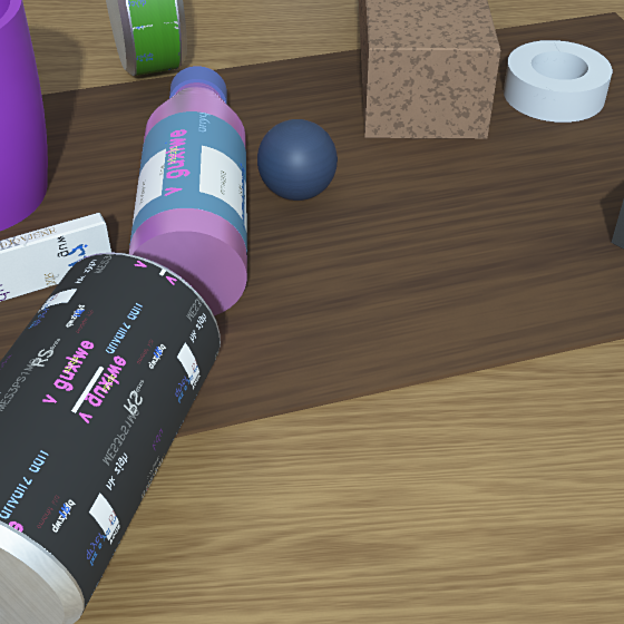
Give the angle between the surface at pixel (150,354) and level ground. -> 45°
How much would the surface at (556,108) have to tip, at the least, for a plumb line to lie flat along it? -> 0°
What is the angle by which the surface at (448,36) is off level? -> 0°
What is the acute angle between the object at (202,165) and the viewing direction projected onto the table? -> 3°
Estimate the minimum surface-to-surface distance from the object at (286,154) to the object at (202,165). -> 0.5 cm
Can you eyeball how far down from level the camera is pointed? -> 44°
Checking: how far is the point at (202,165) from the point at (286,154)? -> 5.1 cm
